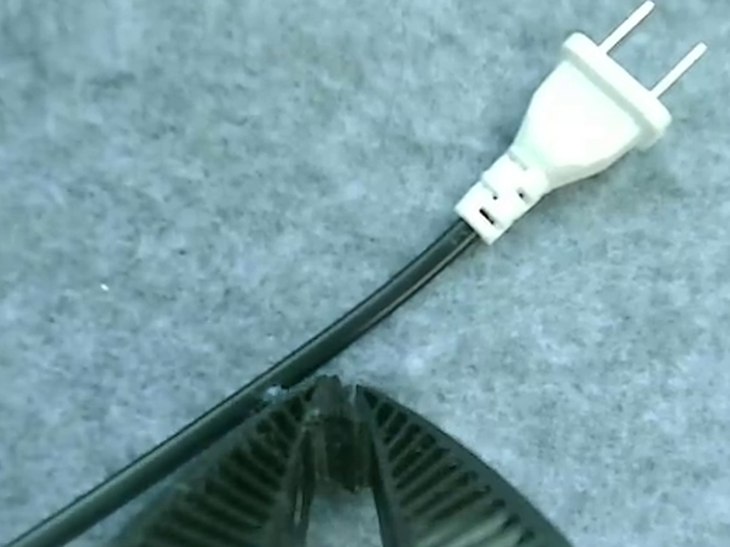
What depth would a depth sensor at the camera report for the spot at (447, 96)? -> approx. 12.2 cm
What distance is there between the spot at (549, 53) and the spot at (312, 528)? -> approx. 10.1 cm
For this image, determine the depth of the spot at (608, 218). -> approx. 12.2 cm
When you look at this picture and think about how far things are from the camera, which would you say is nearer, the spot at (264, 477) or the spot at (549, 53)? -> the spot at (264, 477)
